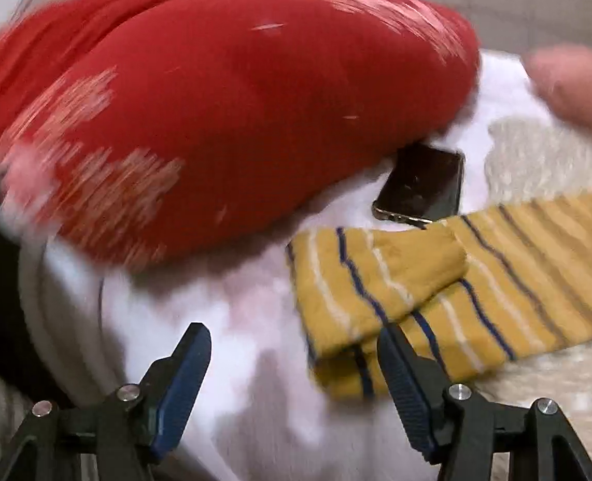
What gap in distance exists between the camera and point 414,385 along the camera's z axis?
0.077 metres

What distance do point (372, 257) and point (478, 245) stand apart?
0.307ft

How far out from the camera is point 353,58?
0.223m

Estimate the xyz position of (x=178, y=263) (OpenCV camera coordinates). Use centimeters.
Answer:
(-9.0, 1.8, 23.4)

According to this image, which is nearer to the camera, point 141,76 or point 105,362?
point 141,76

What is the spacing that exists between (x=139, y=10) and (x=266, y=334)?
0.946 ft

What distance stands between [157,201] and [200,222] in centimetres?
4.1

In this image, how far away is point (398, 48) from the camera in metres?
0.253

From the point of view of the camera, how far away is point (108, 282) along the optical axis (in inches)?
8.94

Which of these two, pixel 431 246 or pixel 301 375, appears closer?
pixel 301 375

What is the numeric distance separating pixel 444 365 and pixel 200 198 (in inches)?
6.62

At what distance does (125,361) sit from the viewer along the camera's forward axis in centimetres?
19.7

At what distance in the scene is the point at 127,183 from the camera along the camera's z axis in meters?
0.148

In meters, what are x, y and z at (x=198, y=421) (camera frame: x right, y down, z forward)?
(-0.056, 0.104, 0.158)

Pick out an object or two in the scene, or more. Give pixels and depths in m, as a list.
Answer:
- sleeve cuff (370, 311): 0.156 m
- dark phone (422, 186): 0.294 m

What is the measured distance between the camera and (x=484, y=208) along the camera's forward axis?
26.2cm

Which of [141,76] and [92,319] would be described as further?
[92,319]

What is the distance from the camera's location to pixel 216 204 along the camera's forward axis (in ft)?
0.663
